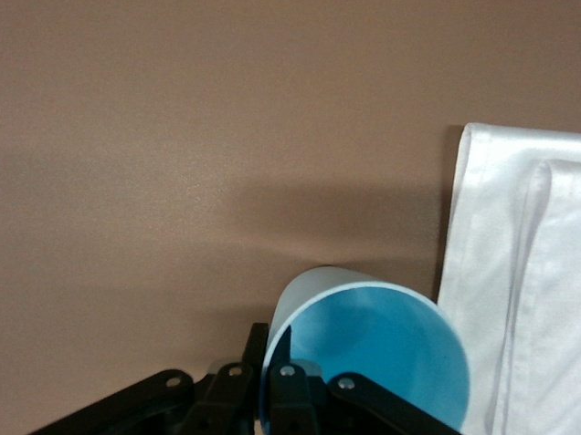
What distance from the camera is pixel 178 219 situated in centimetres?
19.9

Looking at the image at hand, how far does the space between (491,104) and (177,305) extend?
0.211 meters

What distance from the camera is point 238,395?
0.102m

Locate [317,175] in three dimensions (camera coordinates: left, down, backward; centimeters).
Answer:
(-1.5, -2.3, -19.9)

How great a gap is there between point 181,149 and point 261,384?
13.2 centimetres

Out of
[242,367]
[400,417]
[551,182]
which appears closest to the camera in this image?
[400,417]

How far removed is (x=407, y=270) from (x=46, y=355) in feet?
0.701

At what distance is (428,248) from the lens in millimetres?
201

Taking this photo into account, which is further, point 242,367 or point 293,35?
point 293,35

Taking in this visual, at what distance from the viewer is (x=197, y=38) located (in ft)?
0.641

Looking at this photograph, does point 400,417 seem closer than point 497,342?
Yes

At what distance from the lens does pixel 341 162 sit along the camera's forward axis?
198mm

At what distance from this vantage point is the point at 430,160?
0.651ft

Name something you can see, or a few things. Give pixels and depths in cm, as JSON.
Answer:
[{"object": "cup", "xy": [381, 350], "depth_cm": 18.6}]

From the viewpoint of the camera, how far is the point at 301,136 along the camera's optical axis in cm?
19.8

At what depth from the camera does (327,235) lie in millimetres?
200

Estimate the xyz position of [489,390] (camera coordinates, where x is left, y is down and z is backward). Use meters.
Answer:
(-0.115, 0.101, -0.202)

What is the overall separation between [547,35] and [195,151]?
20.7 cm
